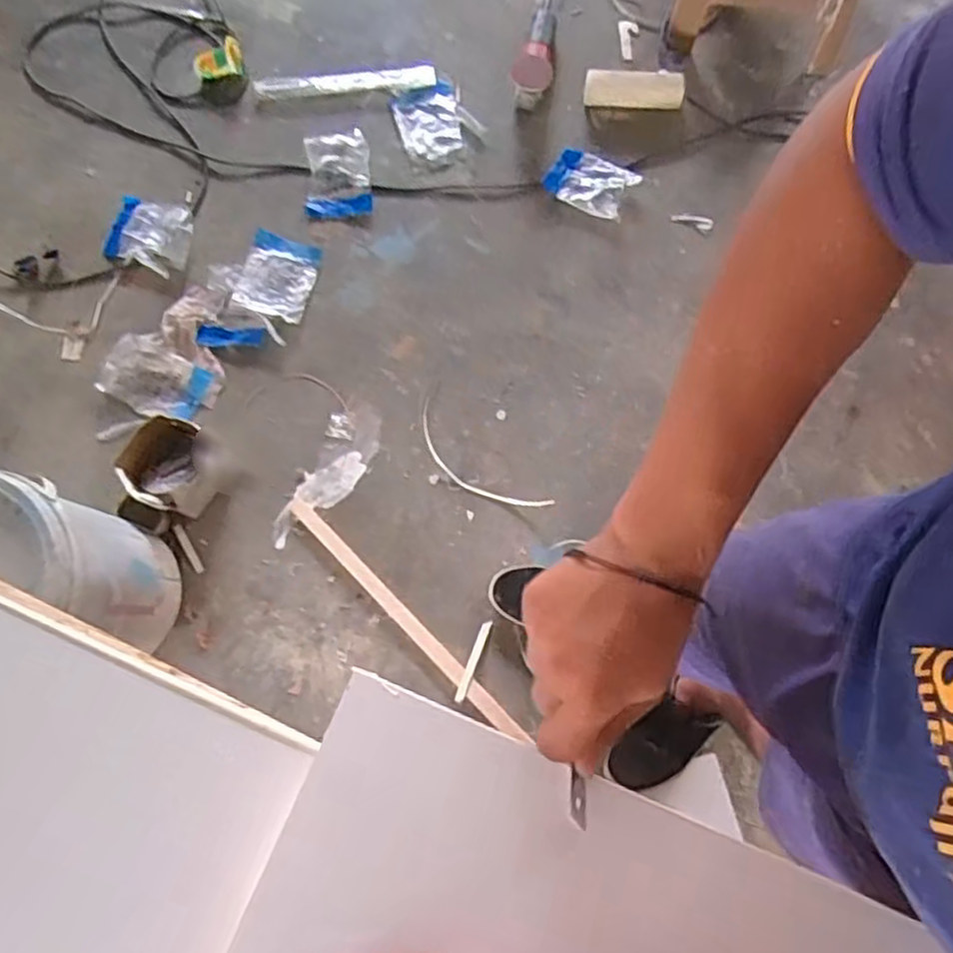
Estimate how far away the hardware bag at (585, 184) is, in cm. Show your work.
Edges: (546, 173), (620, 207)
True size ≈ 16.8 cm
Size in the image = √((620 - 546)² + (207 - 173)²) = 81 px
Focal length ≈ 730 px
Distance from the camera = focal length × true size / size in the image = 730 × 16.8 / 81 = 151.4 cm
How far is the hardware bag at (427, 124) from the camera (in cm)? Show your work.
Edges: (419, 89), (445, 166)
True size ≈ 17.4 cm
Size in the image = √((445 - 419)² + (166 - 89)²) = 81 px
Distance from the camera = focal length × true size / size in the image = 730 × 17.4 / 81 = 156.8 cm
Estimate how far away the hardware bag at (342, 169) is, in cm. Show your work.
Edges: (339, 133), (339, 221)
True size ≈ 18.4 cm
Size in the image = 221 - 133 = 88 px
Distance from the camera = focal length × true size / size in the image = 730 × 18.4 / 88 = 152.6 cm
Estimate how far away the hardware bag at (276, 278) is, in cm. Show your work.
Edges: (288, 239), (262, 316)
True size ≈ 16.4 cm
Size in the image = √((288 - 262)² + (316 - 239)²) = 81 px
Distance from the camera = focal length × true size / size in the image = 730 × 16.4 / 81 = 147.8 cm
